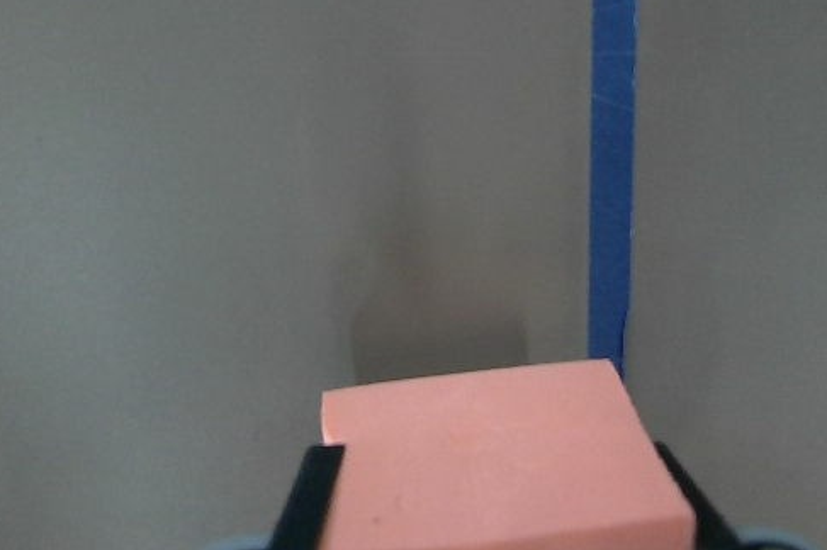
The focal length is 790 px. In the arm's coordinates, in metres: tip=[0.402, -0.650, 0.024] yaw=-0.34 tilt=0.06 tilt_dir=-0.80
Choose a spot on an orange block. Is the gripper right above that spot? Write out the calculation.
Orange block: pixel (503, 486)
Where the gripper would land: (485, 485)
Gap right in the image: about 0.000 m
Gap up in the image: about 0.012 m
Image right, in the arm's axes = (cos(yaw), sin(yaw)) = (cos(-0.34), sin(-0.34)) = (0.943, -0.333)
Image up, in the arm's axes = (-sin(yaw), cos(yaw)) = (0.333, 0.943)
Move = gap right * image right + gap up * image up = 0.000 * (0.943, -0.333) + 0.012 * (0.333, 0.943) = (0.004, 0.011) m
New position = tip + move = (0.402, -0.650) + (0.004, 0.011) = (0.406, -0.639) m
Length of the move = sqrt(0.004^2 + 0.011^2) = 0.012 m
Lined up (within 0.02 m)? 0.012 < 0.02, so yes
